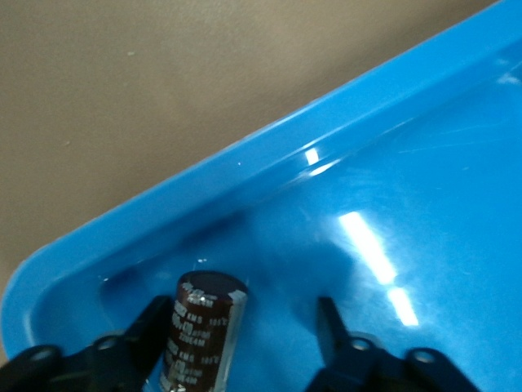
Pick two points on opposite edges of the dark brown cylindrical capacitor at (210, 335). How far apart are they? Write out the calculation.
Physical size ≈ 2.6 cm
Edge pixels: (171, 328), (236, 340)
Size in pixels = √((236 − 171)² + (340 − 328)²) = 66 px
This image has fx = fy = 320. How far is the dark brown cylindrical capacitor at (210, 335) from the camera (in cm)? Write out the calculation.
Depth = focal length × physical size / size in pixels = 320 × 2.6 / 66 = 12.6 cm
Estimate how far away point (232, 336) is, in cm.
12.6
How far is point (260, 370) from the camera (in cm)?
15.2
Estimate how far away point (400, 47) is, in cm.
13.5
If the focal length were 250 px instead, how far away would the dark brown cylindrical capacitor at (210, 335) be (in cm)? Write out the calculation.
Depth = focal length × physical size / size in pixels = 250 × 2.6 / 66 = 9.8 cm
